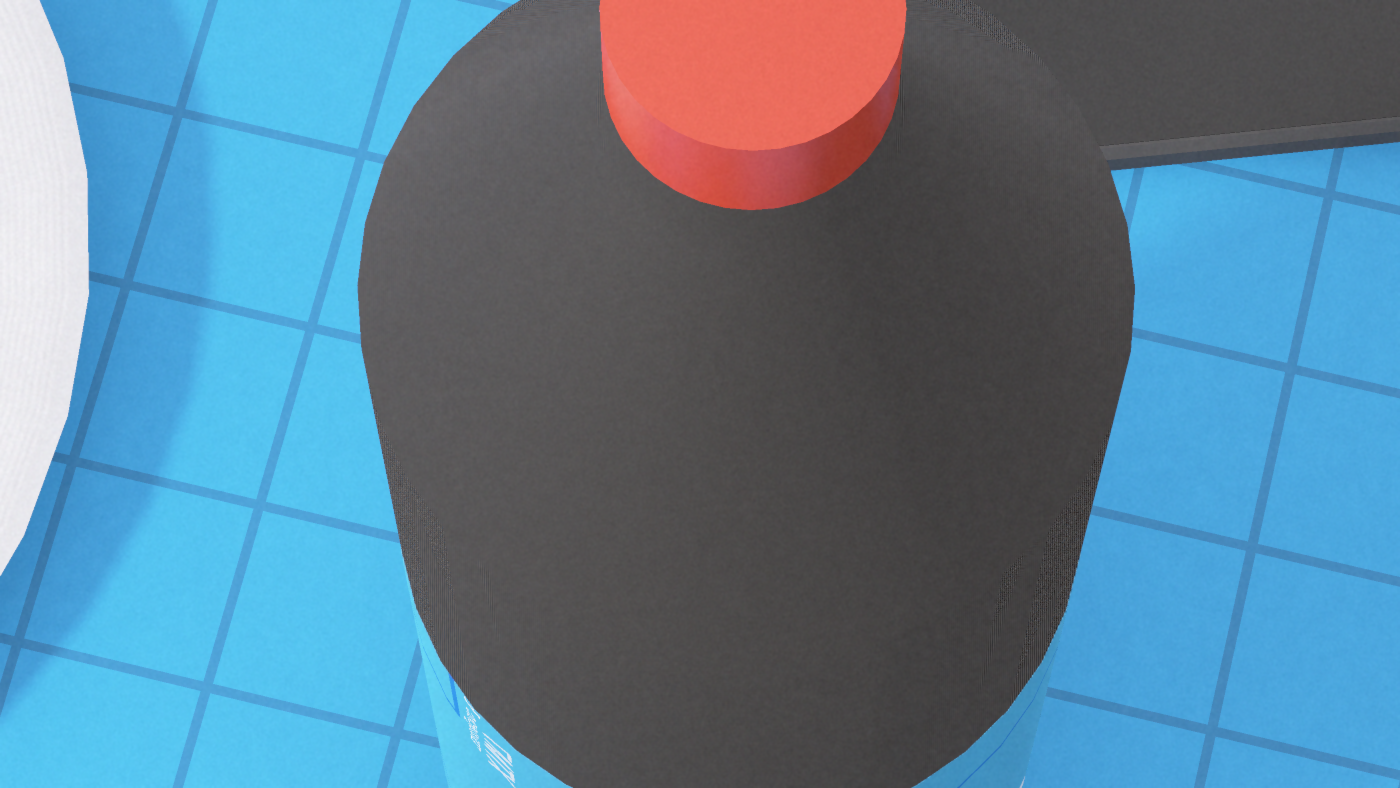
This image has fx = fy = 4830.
What's the depth of pixel (837, 445) in this frame? roughly 0.51 m
Guess how far pixel (960, 367) is from the lens. roughly 0.52 m
Which of pixel (761, 125) and pixel (582, 754) is at the front, depth-wise? pixel (761, 125)
Answer this for the image: pixel (1007, 340) closer to the camera than pixel (1281, 97)? Write 1 for yes and 0 for no. 1
Taking depth into account, what's the distance between pixel (582, 754) and pixel (960, 367)? roughly 0.10 m
what is distance of pixel (4, 143) to the camera roughly 0.78 m
